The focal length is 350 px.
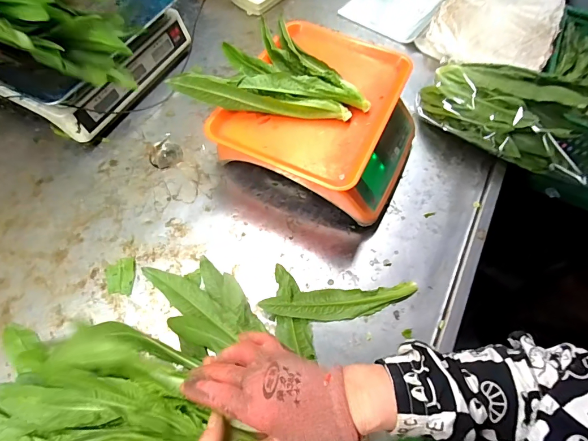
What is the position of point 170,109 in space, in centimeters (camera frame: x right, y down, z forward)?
(-23.6, -21.2, 67.2)

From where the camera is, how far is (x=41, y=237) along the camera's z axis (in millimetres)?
550

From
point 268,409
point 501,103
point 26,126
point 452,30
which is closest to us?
point 268,409

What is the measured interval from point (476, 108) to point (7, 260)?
778mm

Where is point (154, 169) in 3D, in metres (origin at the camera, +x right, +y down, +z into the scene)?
(-0.242, -0.089, 0.611)

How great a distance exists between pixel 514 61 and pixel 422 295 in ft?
1.778

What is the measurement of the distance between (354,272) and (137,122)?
1.581 feet

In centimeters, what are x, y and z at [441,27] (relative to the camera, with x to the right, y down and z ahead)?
(32.5, -42.6, 77.6)

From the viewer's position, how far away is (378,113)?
1.741ft

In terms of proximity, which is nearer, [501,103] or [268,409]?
[268,409]

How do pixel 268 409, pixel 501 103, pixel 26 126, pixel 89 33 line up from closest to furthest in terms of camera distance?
pixel 268 409 < pixel 89 33 < pixel 501 103 < pixel 26 126

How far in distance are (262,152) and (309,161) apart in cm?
6.8

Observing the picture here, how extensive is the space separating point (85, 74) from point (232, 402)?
0.519m

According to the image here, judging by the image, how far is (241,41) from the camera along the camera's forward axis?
0.754 meters

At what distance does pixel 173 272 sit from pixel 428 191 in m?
0.442

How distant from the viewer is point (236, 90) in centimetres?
49.5

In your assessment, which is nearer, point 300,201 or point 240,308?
point 240,308

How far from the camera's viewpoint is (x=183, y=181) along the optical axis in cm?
60.1

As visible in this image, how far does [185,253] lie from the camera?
548mm

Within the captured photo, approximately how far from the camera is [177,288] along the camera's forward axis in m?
0.513

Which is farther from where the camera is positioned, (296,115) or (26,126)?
(26,126)

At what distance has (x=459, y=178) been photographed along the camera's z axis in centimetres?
61.8

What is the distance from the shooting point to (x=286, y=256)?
55.2 centimetres
